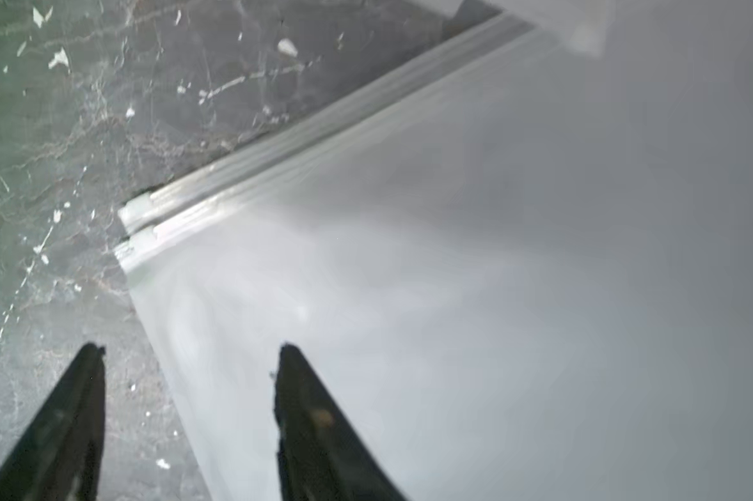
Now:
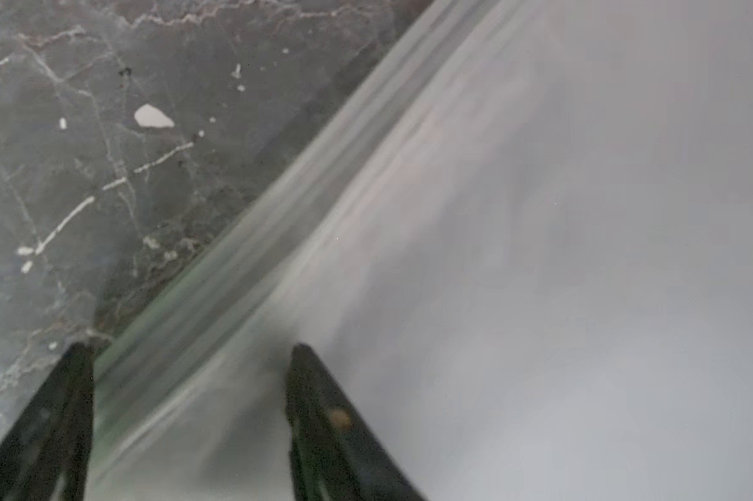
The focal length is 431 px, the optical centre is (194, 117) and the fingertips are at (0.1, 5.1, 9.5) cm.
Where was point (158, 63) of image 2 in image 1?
[299, 20]
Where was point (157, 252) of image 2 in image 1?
[268, 116]
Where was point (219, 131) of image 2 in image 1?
[320, 65]
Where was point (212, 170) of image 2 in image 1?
[309, 85]
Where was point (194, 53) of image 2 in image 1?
[320, 21]
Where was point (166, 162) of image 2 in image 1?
[287, 73]
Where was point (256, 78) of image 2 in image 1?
[350, 44]
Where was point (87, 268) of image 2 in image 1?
[231, 112]
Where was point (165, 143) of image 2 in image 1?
[289, 62]
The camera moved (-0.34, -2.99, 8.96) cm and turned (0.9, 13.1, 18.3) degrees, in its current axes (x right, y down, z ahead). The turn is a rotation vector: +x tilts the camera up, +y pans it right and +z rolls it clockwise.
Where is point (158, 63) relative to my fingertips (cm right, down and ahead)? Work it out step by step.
Same point in image 1: (299, 20)
Lens distortion: small, but non-square pixels can throw off triangulation
Depth by eye ≈ 10.1 cm
Right of the camera = (x - centre x) * depth / focal length = (158 - 194) * 10.1 / 431 = -0.8 cm
Down from the camera = (y - centre y) * depth / focal length = (63 - 117) * 10.1 / 431 = -1.3 cm
Offset = (right, down, depth) - fingertips = (-0.8, -1.3, 10.1) - (0.1, 5.1, 9.5) = (-0.9, -6.4, 0.6) cm
Would closing now pinch that exact spot? no
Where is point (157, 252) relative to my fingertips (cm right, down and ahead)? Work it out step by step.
Same point in image 1: (268, 116)
Lens distortion: small
With the camera's turn undone = (268, 116) rotated by (-0.9, -13.1, -18.3) degrees = (167, 115)
Disparity in y = 115 - 252 = -137 px
Pixels from centre = 115 - 117 = -2 px
Depth = (focal length * move down - pixels from centre * move ahead) / disparity = (431 * (-2.99) - (-2) * 8.96) / (-137) = (-1288.69 - (-17.92)) / (-137) = -1270.77 / (-137) = 9.3 cm
Right of the camera ≈ -0.8 cm
Down from the camera ≈ 2.7 cm
Offset = (right, down, depth) - fingertips = (-0.8, 2.7, 9.3) - (0.1, 5.1, 9.5) = (-0.9, -2.4, -0.2) cm
Would closing now pinch that exact spot? no
